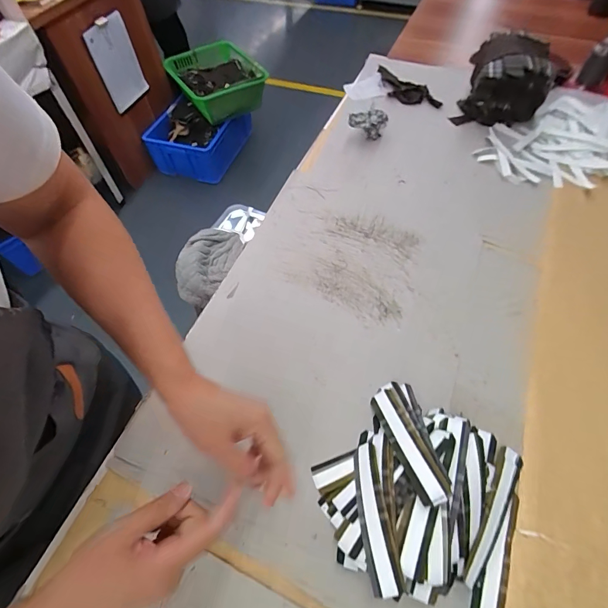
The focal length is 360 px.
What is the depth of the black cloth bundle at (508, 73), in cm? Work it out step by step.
Edges: (449, 119), (548, 44)
Physical size: about 26.0 cm
Size in the image = sqrt((548 - 449)^2 + (119 - 44)^2) = 124 px
Depth = focal length * physical size / size in the image = 360 * 26.0 / 124 = 75.5 cm
